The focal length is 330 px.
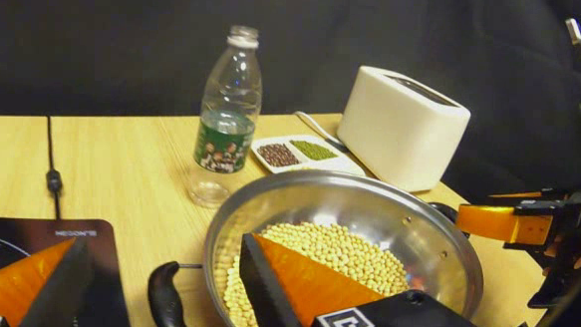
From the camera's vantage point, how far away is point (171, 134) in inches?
19.65

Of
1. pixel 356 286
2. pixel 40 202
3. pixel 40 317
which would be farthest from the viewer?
pixel 40 202

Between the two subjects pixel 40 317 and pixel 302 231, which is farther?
pixel 302 231

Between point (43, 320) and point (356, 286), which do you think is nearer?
point (43, 320)

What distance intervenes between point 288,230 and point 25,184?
31.4 centimetres

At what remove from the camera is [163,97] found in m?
0.61

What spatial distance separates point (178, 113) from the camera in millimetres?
650

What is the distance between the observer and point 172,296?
17.9 cm

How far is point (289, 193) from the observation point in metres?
0.34

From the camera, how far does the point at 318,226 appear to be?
36.7 cm

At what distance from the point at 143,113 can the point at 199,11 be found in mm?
272

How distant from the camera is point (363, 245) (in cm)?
36.3

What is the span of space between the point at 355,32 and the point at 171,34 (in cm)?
49.4

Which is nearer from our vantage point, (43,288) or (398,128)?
(43,288)

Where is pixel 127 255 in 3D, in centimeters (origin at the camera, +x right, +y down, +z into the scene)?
(-14.6, 10.8, 26.9)

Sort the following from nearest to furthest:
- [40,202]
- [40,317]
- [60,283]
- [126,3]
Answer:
[40,317] → [60,283] → [40,202] → [126,3]

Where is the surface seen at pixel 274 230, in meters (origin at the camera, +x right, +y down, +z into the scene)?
(-0.013, 0.081, 0.339)

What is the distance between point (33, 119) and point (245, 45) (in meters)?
0.40

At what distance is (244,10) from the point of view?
0.59 meters

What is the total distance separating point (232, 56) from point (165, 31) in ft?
1.11

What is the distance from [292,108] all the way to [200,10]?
376mm

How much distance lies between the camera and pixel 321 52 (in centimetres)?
76.4

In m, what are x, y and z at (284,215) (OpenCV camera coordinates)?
(-0.004, 0.064, 0.347)
